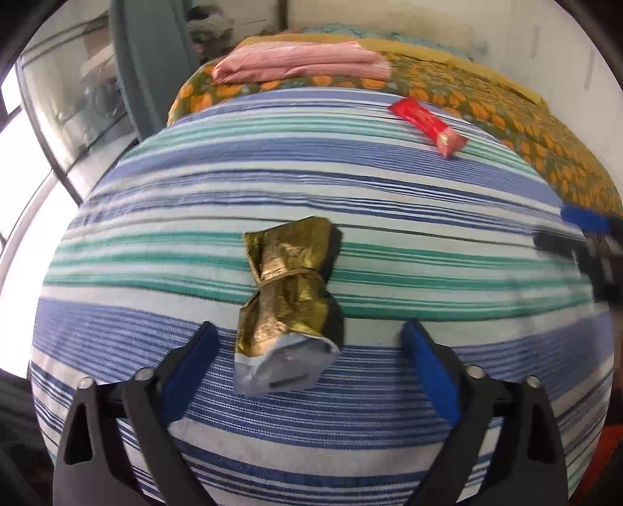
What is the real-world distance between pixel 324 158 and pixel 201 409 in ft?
0.682

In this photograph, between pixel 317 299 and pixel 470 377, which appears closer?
pixel 470 377

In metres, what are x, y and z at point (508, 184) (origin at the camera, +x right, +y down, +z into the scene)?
(0.228, -0.088, 0.194)

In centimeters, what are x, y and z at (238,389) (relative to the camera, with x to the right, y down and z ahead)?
(-2.9, 5.2, 8.3)

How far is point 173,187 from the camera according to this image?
186 mm

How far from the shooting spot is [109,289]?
0.128 meters

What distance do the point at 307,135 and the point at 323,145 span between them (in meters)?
0.028

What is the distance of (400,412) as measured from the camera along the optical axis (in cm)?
9.1

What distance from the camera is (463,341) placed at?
0.108 meters

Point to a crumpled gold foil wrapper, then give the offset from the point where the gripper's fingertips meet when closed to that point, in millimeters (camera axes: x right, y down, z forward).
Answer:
(290,300), offset (-8, -19, -36)

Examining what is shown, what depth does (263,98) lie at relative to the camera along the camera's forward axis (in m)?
0.310

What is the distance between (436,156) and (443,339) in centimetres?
19.4

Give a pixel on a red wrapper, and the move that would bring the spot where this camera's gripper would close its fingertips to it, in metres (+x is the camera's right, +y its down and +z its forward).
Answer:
(428, 125), offset (0.135, -0.189, 0.085)

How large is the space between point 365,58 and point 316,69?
9.8 cm

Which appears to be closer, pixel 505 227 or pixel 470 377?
pixel 470 377

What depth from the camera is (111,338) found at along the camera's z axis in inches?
4.25

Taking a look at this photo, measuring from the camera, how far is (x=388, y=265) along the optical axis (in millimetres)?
137

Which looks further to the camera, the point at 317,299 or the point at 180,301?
the point at 180,301

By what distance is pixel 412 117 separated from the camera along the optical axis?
237 millimetres
